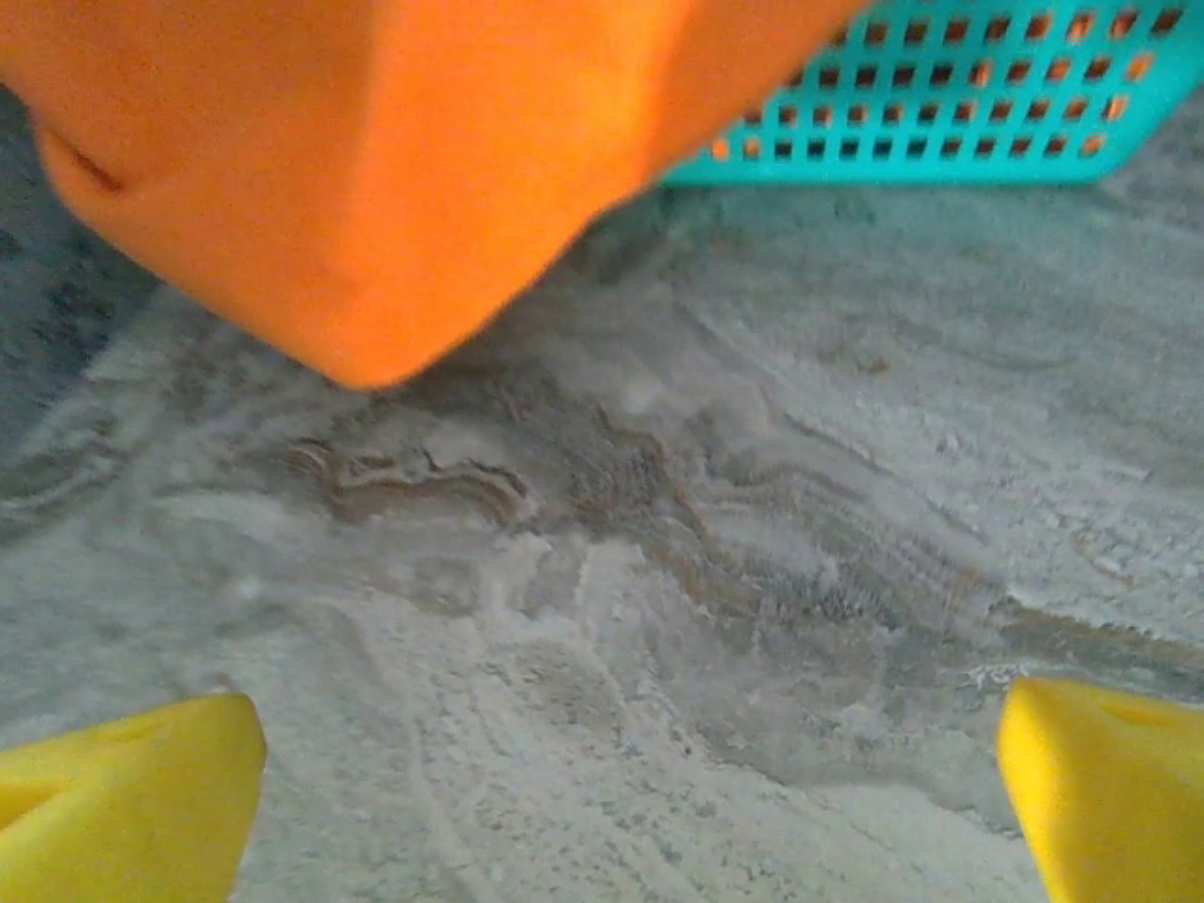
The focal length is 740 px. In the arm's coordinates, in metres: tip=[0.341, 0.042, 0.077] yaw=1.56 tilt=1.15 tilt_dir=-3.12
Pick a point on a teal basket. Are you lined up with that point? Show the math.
Teal basket: pixel (934, 89)
Spot straight below the gripper: (639, 844)
Error right in the image ≈ 0.092 m
Error up in the image ≈ 0.189 m
Image right, in the arm's axes = (cos(yaw), sin(yaw)) = (cos(1.56), sin(1.56)) = (0.011, 1.000)
Image up, in the arm's axes = (-sin(yaw), cos(yaw)) = (-1.000, 0.011)
Move = error right · image right + error up · image up = 0.092 · (0.011, 1.000) + 0.189 · (-1.000, 0.011) = (-0.188, 0.094) m
New position = tip + move = (0.341, 0.042) + (-0.188, 0.094) = (0.153, 0.136) m
Length of the move = √((-0.188)² + 0.094²) = 0.210 m
Lined up (within 0.02 m)? 0.210 ≥ 0.02, so no
